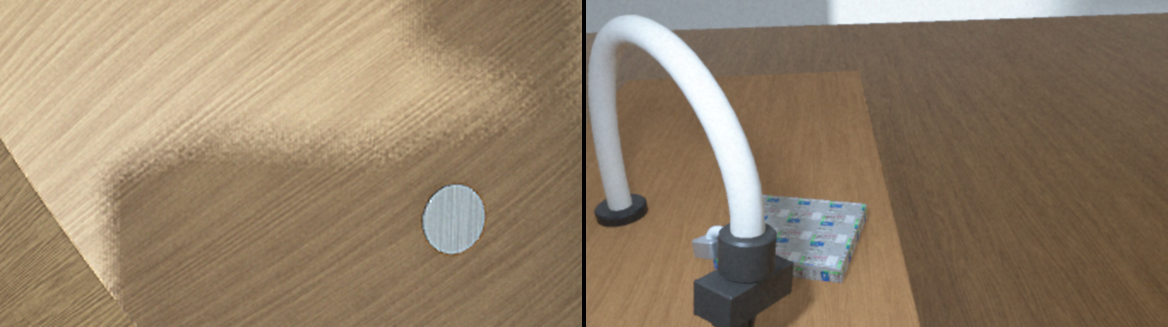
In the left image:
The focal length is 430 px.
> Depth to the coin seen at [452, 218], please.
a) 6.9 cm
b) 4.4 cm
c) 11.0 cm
c
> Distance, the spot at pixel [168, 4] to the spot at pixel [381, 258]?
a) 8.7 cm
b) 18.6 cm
a
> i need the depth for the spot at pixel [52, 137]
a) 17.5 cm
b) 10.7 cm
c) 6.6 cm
b
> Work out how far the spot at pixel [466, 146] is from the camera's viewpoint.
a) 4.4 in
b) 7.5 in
a
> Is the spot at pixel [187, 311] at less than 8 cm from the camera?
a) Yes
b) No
b
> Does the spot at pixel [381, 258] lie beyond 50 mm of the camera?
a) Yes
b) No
a
